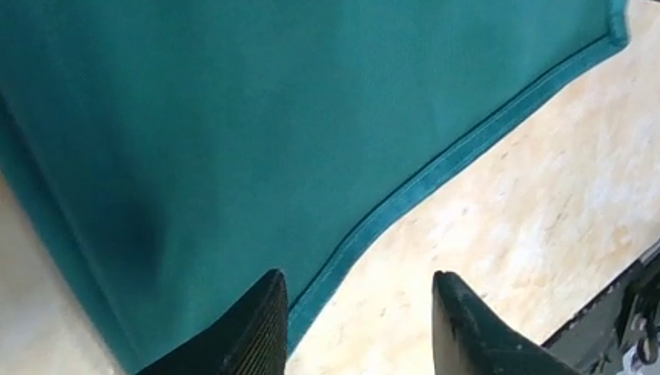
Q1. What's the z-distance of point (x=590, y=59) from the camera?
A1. That's 27.2 cm.

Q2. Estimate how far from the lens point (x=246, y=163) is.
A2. Close to 16.7 cm.

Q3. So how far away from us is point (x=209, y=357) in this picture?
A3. Roughly 9.5 cm from the viewpoint.

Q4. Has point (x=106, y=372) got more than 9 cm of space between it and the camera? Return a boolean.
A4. true

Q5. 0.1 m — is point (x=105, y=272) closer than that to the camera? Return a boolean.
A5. false

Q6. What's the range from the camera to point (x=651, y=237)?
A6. Around 47.8 cm.

